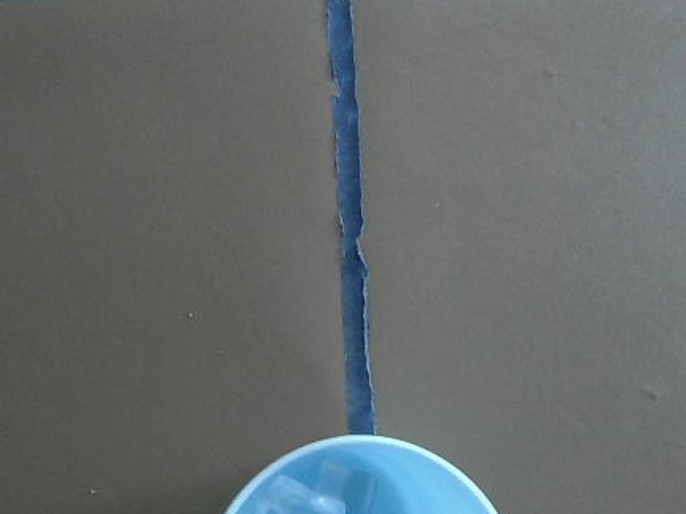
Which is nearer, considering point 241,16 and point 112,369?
point 112,369

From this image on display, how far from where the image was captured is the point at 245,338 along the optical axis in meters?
0.265

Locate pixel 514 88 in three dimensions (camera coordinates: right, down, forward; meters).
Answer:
(0.066, -0.065, 0.288)

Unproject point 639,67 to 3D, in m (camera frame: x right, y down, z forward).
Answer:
(0.114, -0.073, 0.293)

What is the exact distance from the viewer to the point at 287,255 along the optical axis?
0.887 ft

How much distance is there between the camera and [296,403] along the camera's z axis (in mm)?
263

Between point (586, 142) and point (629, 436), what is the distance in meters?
0.111

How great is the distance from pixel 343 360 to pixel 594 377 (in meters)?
0.093

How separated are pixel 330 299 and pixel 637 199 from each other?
123 millimetres

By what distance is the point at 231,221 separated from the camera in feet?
0.887

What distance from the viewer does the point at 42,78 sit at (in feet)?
0.892

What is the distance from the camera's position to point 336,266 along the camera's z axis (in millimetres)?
271

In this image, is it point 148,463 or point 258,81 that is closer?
point 148,463

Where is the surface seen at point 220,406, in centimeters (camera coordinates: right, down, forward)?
(-4.4, 5.4, 26.0)

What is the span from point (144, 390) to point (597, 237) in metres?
0.177

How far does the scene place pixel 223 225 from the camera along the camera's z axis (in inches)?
10.63

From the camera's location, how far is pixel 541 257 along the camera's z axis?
27.9 cm

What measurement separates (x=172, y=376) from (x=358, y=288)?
0.075 metres

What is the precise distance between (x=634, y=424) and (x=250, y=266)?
152 millimetres

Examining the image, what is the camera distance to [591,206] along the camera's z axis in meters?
0.284
